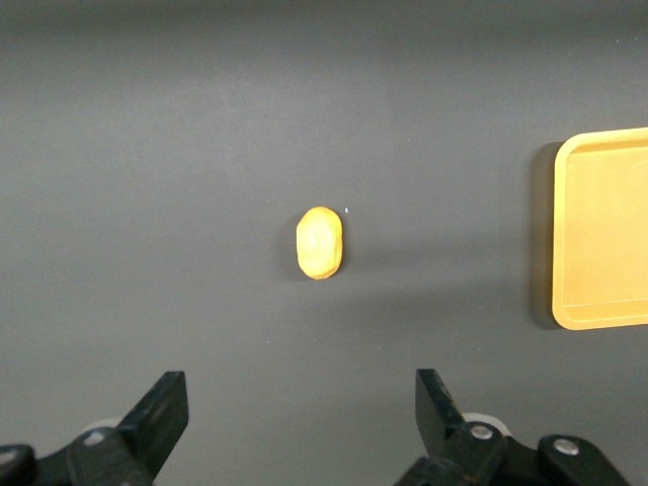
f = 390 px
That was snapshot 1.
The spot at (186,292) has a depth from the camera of fifty-five centimetres.
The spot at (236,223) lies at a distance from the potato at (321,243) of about thirteen centimetres.
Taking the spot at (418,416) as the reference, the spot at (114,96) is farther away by thirty-six centimetres.
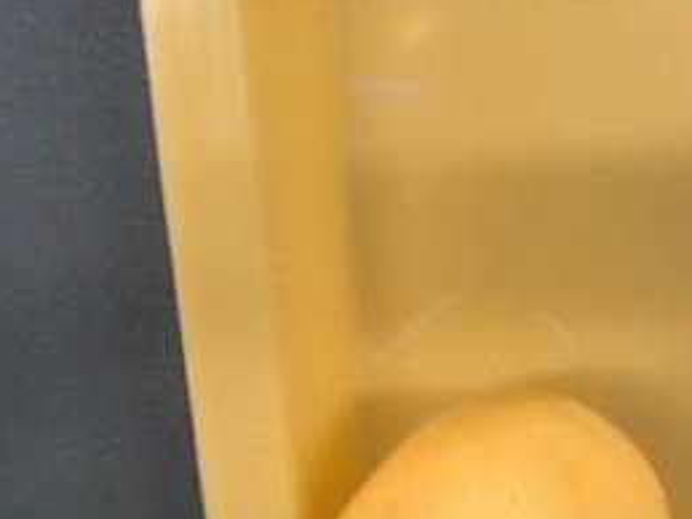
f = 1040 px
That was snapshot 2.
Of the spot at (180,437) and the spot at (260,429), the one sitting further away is the spot at (180,437).
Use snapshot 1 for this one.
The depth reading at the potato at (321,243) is forty-nine centimetres.
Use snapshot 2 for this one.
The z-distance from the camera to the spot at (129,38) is nineteen centimetres.
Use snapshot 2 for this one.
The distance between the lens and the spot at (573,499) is fifteen centimetres.
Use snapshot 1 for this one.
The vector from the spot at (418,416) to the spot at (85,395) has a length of sixty centimetres.
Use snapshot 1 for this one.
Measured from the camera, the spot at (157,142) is fifty-one centimetres away.
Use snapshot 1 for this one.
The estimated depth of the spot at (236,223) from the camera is fifty-three centimetres.
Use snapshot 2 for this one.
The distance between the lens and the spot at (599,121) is eighteen centimetres.
